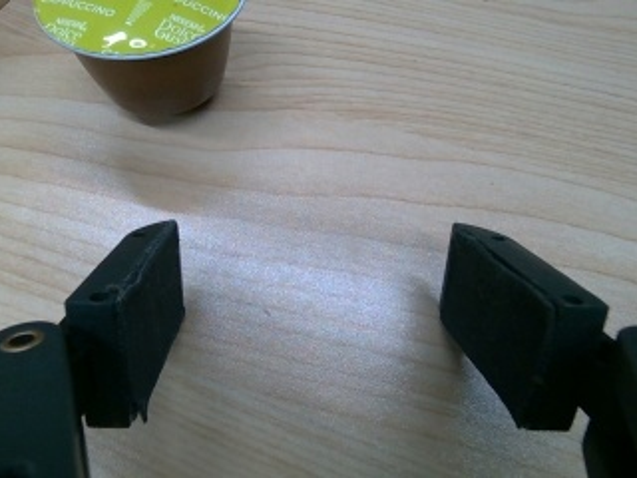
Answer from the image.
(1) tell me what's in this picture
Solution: a robot gripper's two black fingers are open over a light wood-grain surface, with a brown coffee capsule with a green lid near the top left.
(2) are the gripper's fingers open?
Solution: yes, they're spread apart
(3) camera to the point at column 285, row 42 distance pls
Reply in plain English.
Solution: The depth of the point at column 285, row 42 is 152 mm.
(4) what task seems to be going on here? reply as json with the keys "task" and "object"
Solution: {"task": "probably reaching to pick up the capsule, or just having put it down", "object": "coffee capsule"}
